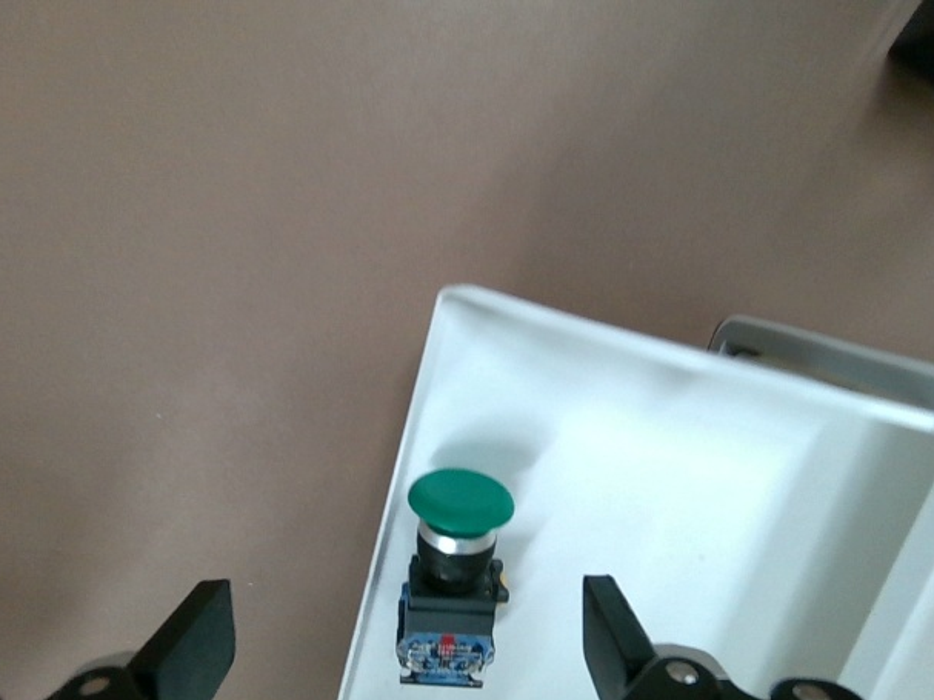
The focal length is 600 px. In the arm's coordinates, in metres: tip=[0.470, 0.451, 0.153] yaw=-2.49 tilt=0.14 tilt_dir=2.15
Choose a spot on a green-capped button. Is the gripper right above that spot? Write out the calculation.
Green-capped button: at (459, 573)
Going straight down, the gripper lands at: (415, 515)
Error right in the picture ≈ 0.015 m
Error up in the picture ≈ -0.017 m
Picture right, in the arm's axes = (cos(yaw), sin(yaw)) = (cos(-2.49), sin(-2.49)) = (-0.795, -0.606)
Picture up, in the arm's axes = (-sin(yaw), cos(yaw)) = (0.606, -0.795)
Move = error right * picture right + error up * picture up = 0.015 * (-0.795, -0.606) + (-0.017) * (0.606, -0.795) = (-0.022, 0.004) m
Target = tip + move = (0.470, 0.451) + (-0.022, 0.004) = (0.448, 0.455) m
Distance to move = sqrt((-0.022)^2 + 0.004^2) = 0.022 m
Lined up (within 0.02 m)? 0.022 >= 0.02, so no
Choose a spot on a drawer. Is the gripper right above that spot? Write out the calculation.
Drawer: at (659, 446)
Going straight down, the gripper lands at: (415, 515)
Error right in the picture ≈ 0.094 m
Error up in the picture ≈ 0.010 m
Picture right, in the arm's axes = (cos(yaw), sin(yaw)) = (cos(-2.49), sin(-2.49)) = (-0.795, -0.606)
Picture up, in the arm's axes = (-sin(yaw), cos(yaw)) = (0.606, -0.795)
Move = error right * picture right + error up * picture up = 0.094 * (-0.795, -0.606) + 0.010 * (0.606, -0.795) = (-0.069, -0.065) m
Target = tip + move = (0.470, 0.451) + (-0.069, -0.065) = (0.401, 0.386) m
Distance to move = sqrt((-0.069)^2 + (-0.065)^2) = 0.095 m
Lined up (within 0.02 m)? 0.095 >= 0.02, so no
